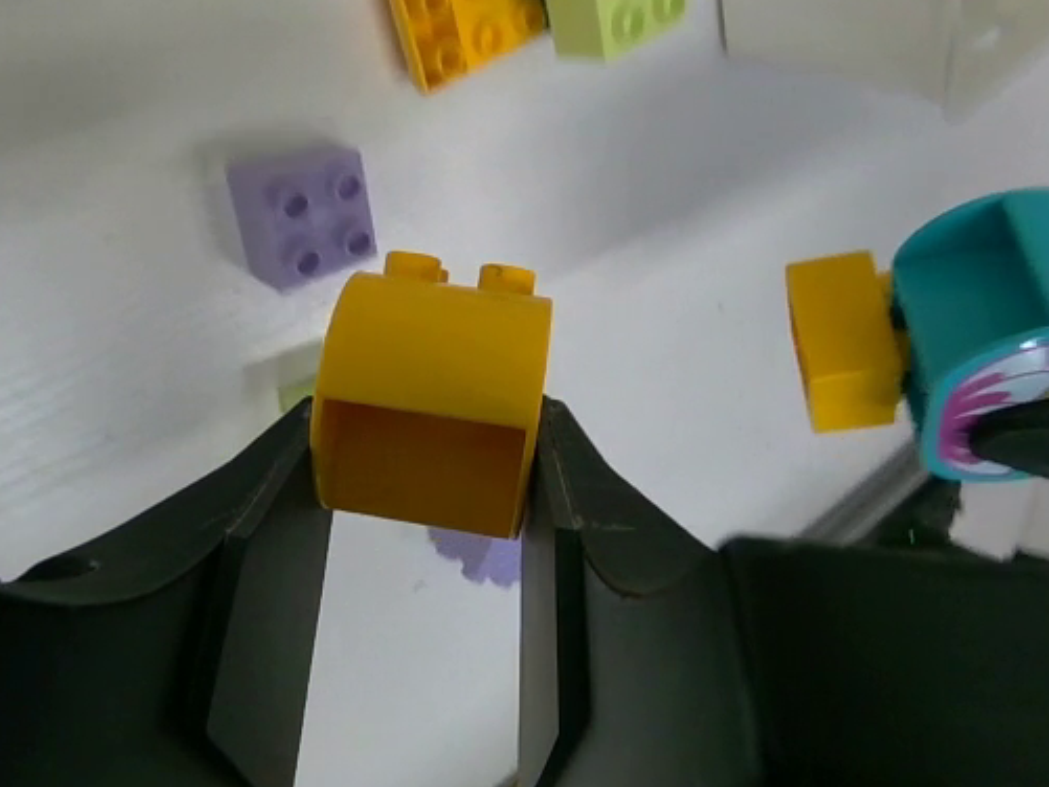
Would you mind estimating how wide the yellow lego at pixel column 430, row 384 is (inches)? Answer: 1.2 inches.
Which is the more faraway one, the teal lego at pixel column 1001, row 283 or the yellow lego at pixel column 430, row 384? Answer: The teal lego.
